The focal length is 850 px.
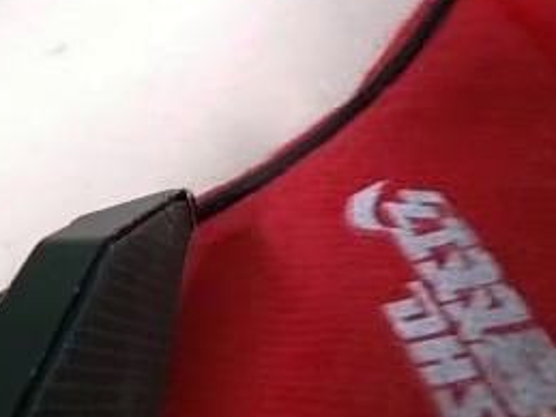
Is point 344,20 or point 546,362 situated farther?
point 344,20

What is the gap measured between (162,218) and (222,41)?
5.7cm

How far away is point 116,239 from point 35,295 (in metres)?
0.01

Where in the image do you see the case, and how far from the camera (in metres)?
(520,274), 0.096 metres

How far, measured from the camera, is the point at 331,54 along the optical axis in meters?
0.14

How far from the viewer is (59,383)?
0.07 metres

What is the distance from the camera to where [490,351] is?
9.3 centimetres

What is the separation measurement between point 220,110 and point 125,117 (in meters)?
0.02

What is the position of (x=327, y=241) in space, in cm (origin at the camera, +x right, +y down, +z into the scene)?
(0.6, 0.4, 10.3)

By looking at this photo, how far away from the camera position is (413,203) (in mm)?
102

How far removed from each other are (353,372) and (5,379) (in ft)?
0.13

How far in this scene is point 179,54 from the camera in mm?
147

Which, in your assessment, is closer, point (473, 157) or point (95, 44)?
point (473, 157)

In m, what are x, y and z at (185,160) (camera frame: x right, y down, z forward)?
(-0.014, -0.008, 0.138)

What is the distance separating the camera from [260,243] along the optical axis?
0.11 meters

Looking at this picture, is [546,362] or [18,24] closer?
[546,362]

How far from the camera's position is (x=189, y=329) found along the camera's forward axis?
0.10 m

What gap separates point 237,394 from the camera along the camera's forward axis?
0.10m
